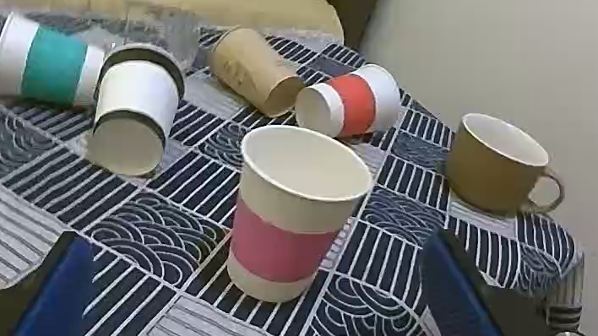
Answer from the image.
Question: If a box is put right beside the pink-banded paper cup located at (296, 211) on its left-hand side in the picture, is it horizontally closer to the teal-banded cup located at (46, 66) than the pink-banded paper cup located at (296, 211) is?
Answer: Yes

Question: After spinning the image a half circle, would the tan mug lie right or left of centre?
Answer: Left

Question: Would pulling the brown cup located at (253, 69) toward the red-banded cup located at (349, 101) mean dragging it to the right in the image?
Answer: Yes

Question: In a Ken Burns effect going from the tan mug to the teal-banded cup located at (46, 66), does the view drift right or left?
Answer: Left

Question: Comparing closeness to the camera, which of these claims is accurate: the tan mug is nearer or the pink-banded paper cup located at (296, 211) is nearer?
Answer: The pink-banded paper cup is nearer

